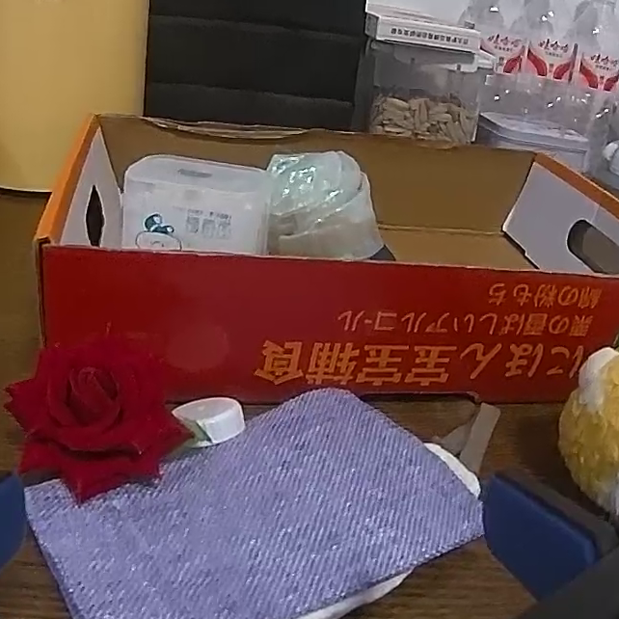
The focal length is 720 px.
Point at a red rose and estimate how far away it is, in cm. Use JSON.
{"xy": [92, 417], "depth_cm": 22.2}
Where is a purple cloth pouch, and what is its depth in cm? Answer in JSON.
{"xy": [280, 551], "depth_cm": 21.1}
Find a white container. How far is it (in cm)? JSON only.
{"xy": [198, 219], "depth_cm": 30.2}
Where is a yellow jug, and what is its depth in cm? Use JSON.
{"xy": [58, 21], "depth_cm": 45.8}
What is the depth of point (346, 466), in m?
0.25
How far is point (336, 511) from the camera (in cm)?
22.9
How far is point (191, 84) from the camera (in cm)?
62.6
